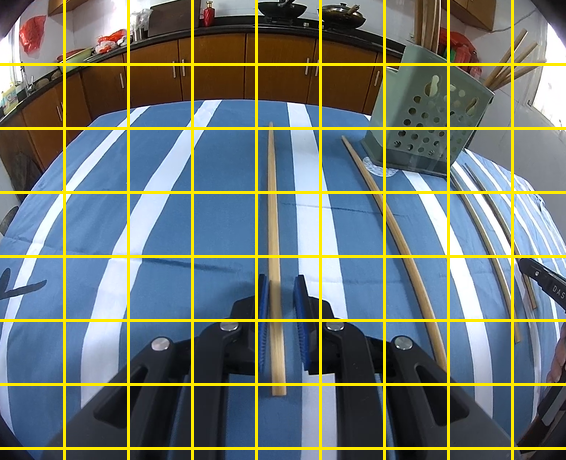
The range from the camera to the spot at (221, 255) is 137 millimeters.
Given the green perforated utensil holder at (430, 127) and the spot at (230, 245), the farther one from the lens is the green perforated utensil holder at (430, 127).
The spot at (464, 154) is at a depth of 321 millimeters.
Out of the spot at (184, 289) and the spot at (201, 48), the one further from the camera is the spot at (201, 48).
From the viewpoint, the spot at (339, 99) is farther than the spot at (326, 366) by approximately 1106 millimeters.
